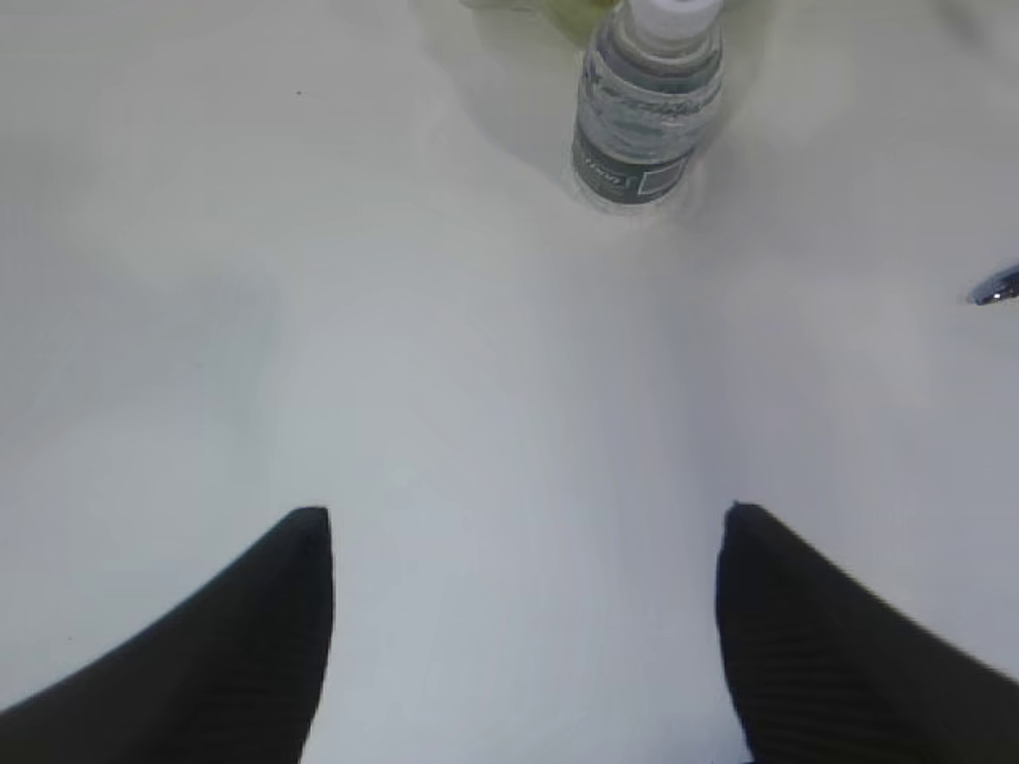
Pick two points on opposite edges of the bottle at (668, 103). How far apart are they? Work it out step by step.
True size: about 5.9 cm
Edge pixels: (578, 94), (719, 109)
Size in pixels = sqrt((719 - 578)^2 + (109 - 94)^2) = 142 px
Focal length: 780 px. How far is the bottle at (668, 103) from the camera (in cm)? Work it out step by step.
Depth = focal length * true size / size in pixels = 780 * 5.9 / 142 = 32.4 cm
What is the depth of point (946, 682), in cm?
7.3
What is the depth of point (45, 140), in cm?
45.1
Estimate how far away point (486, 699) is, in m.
0.397
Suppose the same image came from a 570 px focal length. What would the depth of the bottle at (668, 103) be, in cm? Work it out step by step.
Depth = focal length * true size / size in pixels = 570 * 5.9 / 142 = 23.7 cm
